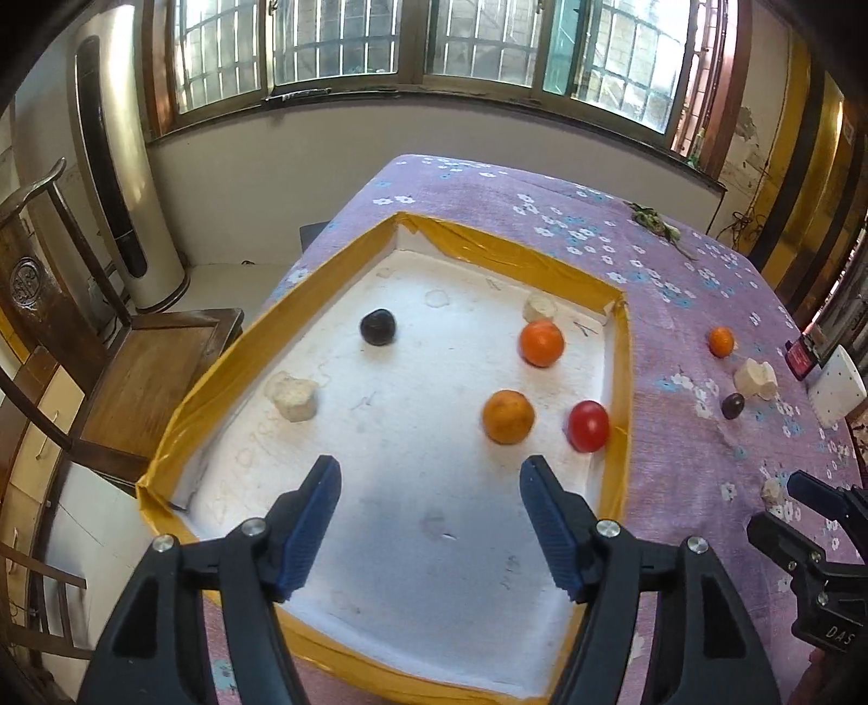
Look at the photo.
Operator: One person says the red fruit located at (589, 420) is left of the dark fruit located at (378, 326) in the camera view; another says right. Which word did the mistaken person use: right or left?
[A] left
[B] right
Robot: [A] left
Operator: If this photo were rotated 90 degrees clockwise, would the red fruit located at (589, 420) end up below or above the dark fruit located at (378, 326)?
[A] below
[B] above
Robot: [A] below
